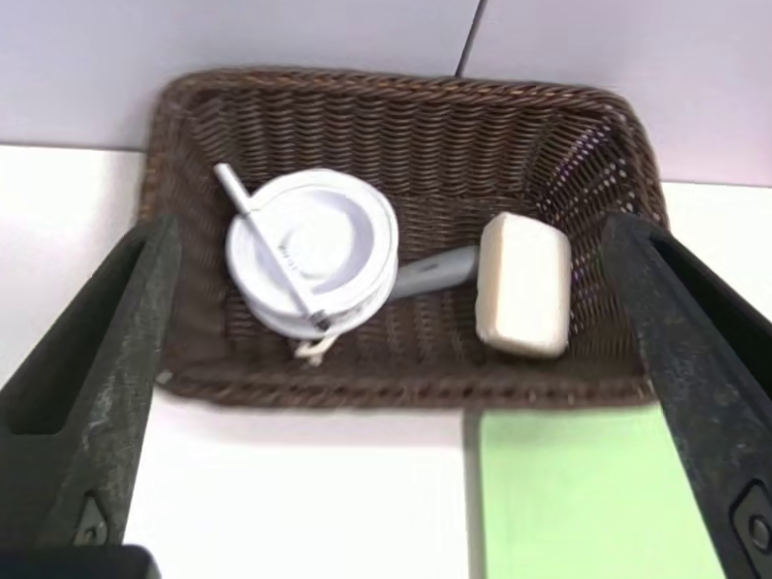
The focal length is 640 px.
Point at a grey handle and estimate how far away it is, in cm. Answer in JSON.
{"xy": [435, 268], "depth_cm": 43.3}
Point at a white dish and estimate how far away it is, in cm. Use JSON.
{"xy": [346, 239], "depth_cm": 41.8}
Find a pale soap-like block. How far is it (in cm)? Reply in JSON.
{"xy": [525, 283], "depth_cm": 40.4}
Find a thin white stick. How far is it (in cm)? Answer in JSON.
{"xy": [268, 245], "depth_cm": 41.1}
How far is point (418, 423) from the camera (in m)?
0.418
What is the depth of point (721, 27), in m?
0.355
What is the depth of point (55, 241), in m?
0.460
